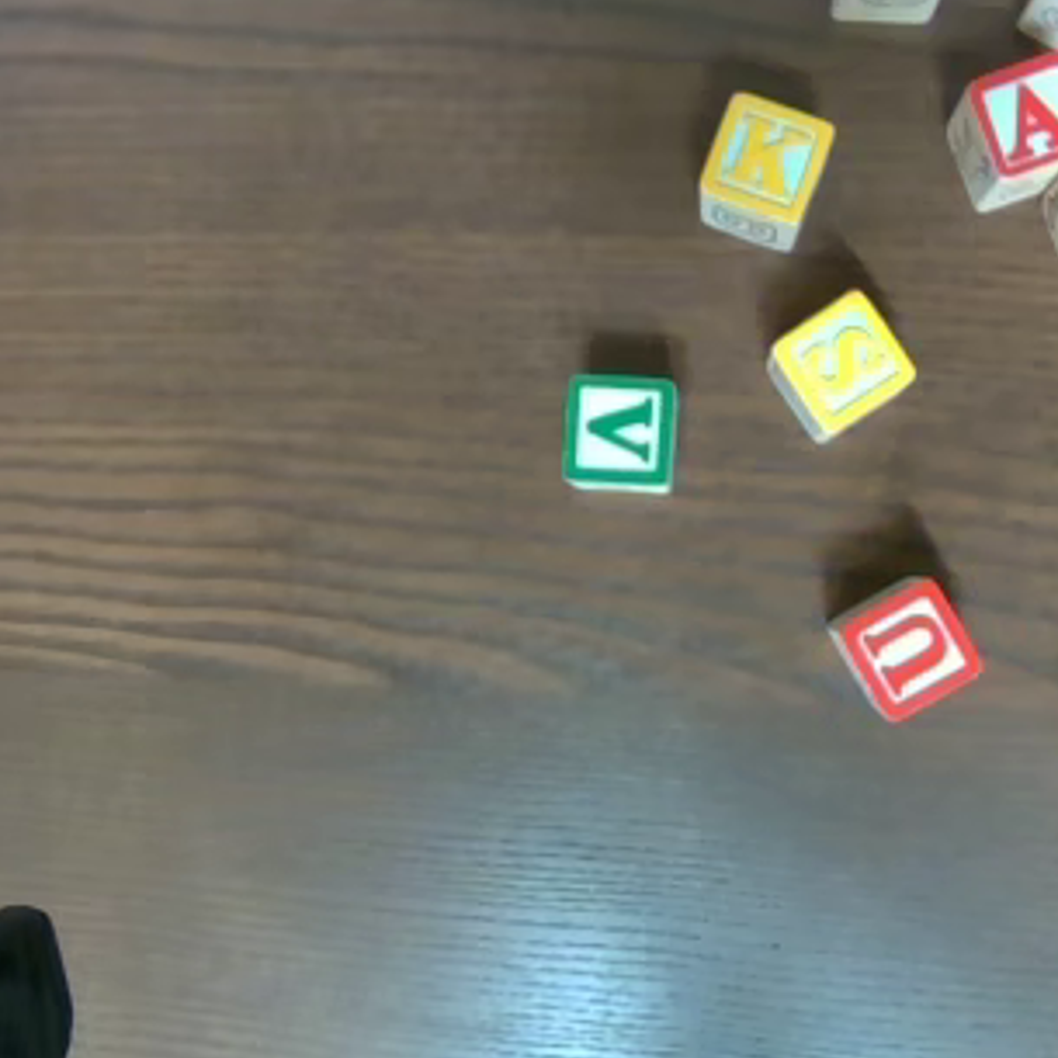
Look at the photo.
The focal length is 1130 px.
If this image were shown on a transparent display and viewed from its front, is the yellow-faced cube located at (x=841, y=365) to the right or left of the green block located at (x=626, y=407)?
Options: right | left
right

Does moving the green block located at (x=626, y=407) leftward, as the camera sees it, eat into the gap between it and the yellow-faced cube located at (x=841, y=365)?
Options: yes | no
no

